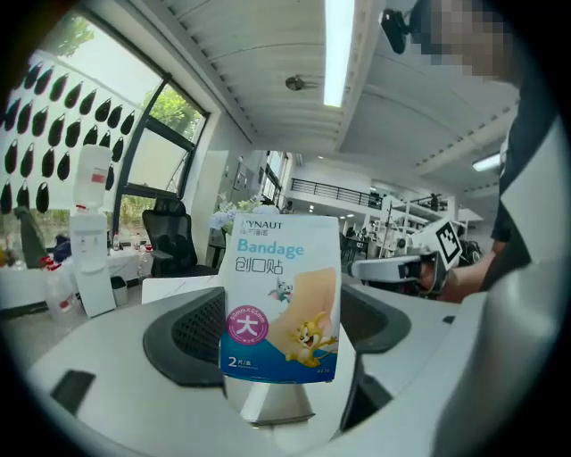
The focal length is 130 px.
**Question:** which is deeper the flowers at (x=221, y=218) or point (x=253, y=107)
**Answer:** point (x=253, y=107)

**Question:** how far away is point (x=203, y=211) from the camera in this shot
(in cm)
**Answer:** about 169.0 centimetres

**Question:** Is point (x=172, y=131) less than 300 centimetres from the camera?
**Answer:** yes

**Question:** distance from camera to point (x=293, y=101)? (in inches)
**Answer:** about 64.3 inches

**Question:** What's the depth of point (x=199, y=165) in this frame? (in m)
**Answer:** about 1.733 metres

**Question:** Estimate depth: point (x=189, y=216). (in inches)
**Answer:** about 51.5 inches

